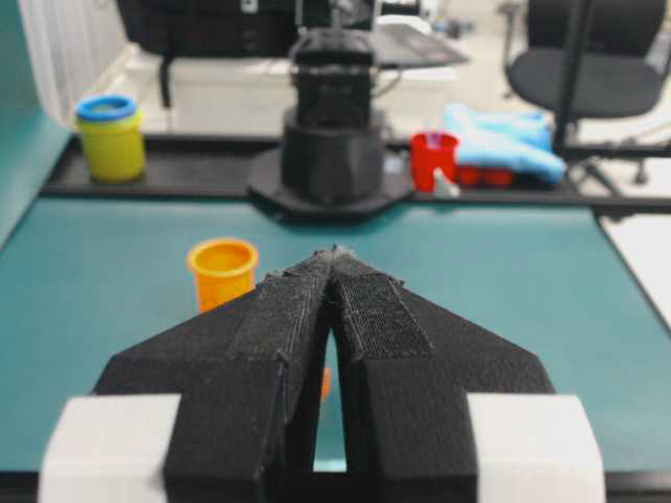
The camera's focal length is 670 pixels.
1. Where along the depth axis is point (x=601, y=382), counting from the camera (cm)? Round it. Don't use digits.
Fifty-six centimetres.
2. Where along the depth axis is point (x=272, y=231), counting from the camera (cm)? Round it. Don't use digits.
Seventy-six centimetres.
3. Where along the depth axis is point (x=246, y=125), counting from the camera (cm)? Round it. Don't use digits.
One hundred seventy-two centimetres.
